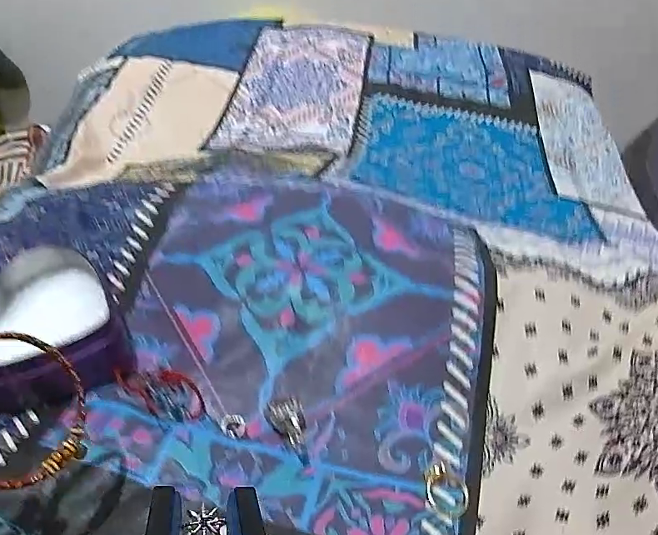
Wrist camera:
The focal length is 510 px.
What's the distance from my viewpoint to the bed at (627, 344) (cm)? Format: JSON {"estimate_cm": 24.1}
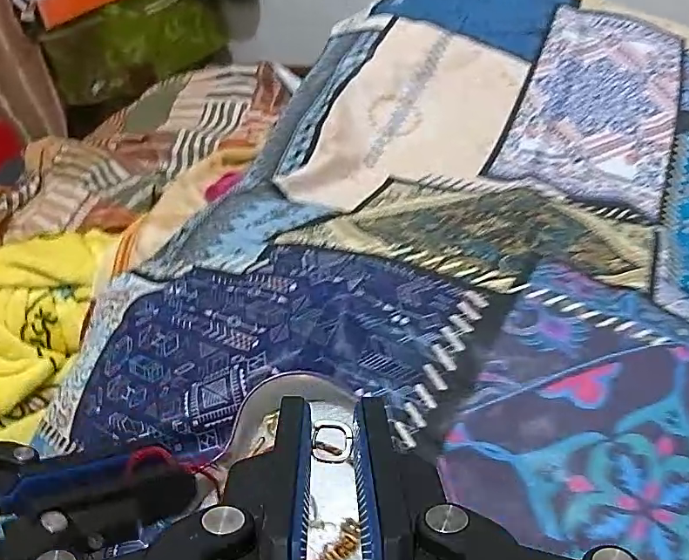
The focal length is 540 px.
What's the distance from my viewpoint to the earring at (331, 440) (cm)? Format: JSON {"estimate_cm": 21.9}
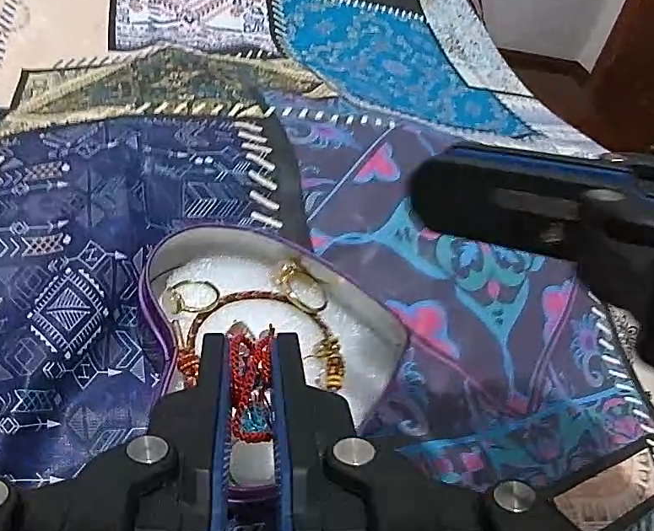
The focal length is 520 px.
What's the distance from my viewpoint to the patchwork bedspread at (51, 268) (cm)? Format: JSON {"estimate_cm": 18.1}
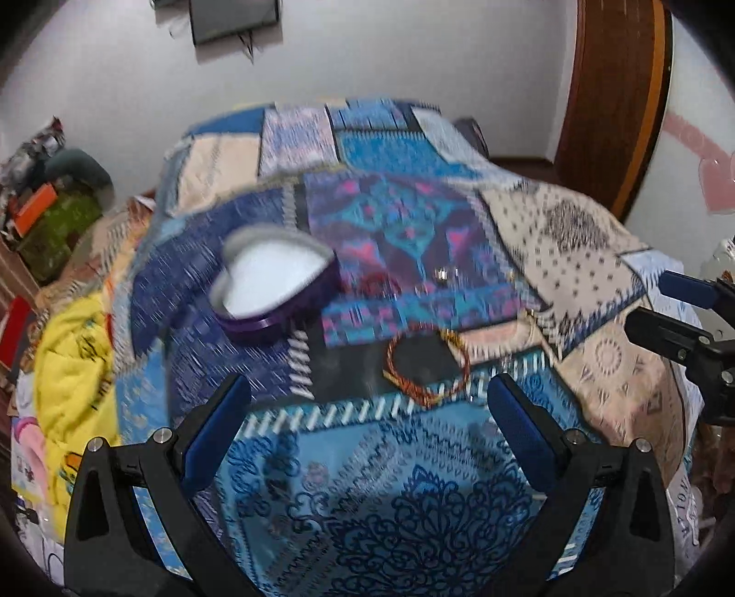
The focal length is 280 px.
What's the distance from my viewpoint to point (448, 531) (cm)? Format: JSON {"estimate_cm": 10.3}
